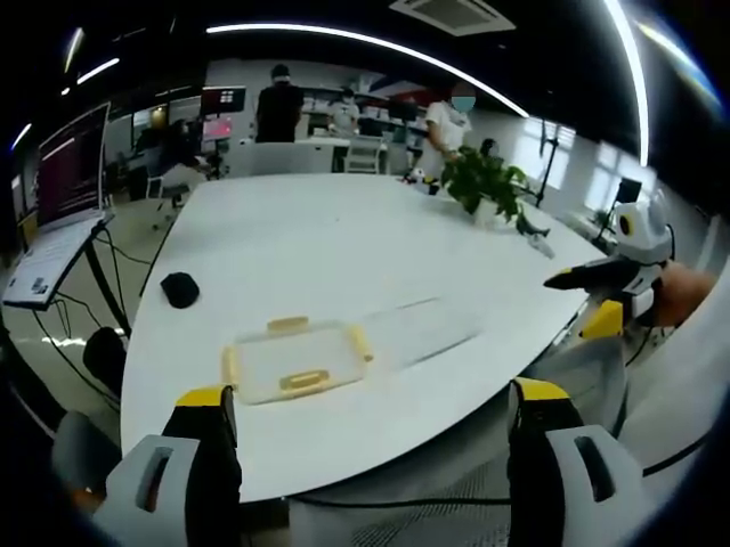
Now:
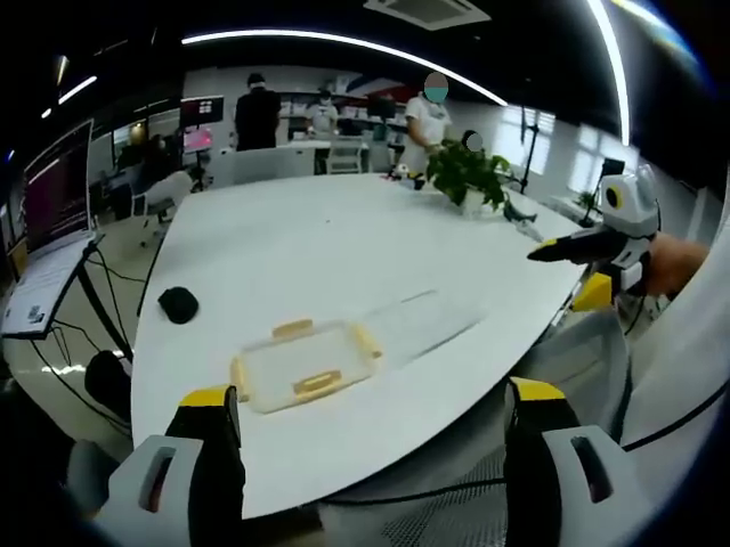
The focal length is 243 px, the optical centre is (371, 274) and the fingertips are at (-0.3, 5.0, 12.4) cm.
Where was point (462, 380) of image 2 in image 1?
[457, 390]
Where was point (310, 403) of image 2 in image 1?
[297, 400]
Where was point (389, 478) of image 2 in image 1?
[374, 479]
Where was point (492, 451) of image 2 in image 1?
[484, 462]
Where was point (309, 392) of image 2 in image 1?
[296, 389]
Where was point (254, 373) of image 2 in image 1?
[245, 365]
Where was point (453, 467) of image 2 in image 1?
[440, 477]
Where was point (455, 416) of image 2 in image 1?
[451, 422]
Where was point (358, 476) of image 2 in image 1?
[343, 475]
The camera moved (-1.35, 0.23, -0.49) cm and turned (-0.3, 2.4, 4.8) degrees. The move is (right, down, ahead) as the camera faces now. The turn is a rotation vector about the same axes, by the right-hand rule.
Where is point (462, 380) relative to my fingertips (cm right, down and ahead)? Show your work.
Same point in image 1: (457, 390)
Lens distortion: too large to triangulate
Depth: about 30.5 cm
Right of the camera: about 13.0 cm
Down from the camera: about 15.0 cm
Offset = (right, down, depth) - fingertips = (13.0, 15.0, 30.5) - (-0.3, 5.0, 12.4) = (13.3, 10.0, 18.1) cm
Would closing now pinch that exact spot? no
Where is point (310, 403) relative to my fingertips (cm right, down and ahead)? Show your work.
Same point in image 1: (297, 400)
Lens distortion: too large to triangulate
Depth: about 25.7 cm
Right of the camera: about -7.3 cm
Down from the camera: about 15.6 cm
Offset = (right, down, depth) - fingertips = (-7.3, 15.6, 25.7) - (-0.3, 5.0, 12.4) = (-7.0, 10.6, 13.3) cm
Would closing now pinch that exact spot? no
